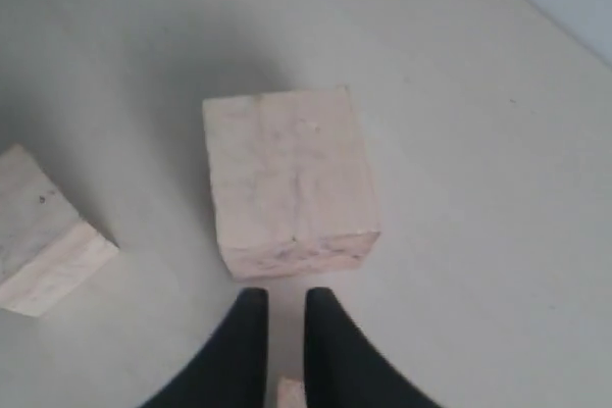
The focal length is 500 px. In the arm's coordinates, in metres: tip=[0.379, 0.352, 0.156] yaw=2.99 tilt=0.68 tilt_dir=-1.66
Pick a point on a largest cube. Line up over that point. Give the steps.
Largest cube: pixel (291, 195)
Where the gripper would land: (294, 340)
Error right in the image: about -0.002 m
Error up in the image: about 0.061 m
Image right, in the arm's axes = (cos(yaw), sin(yaw)) = (cos(2.99), sin(2.99)) = (-0.989, 0.151)
Image up, in the arm's axes = (-sin(yaw), cos(yaw)) = (-0.151, -0.989)
Move = error right * image right + error up * image up = -0.002 * (-0.989, 0.151) + 0.061 * (-0.151, -0.989) = (-0.007, -0.061) m
Goal = tip + move = (0.379, 0.352) + (-0.007, -0.061) = (0.372, 0.291) m
Length of the move = sqrt((-0.007)^2 + (-0.061)^2) = 0.061 m
Lined up before the move (within 0.02 m)? 0.061 >= 0.02, so no
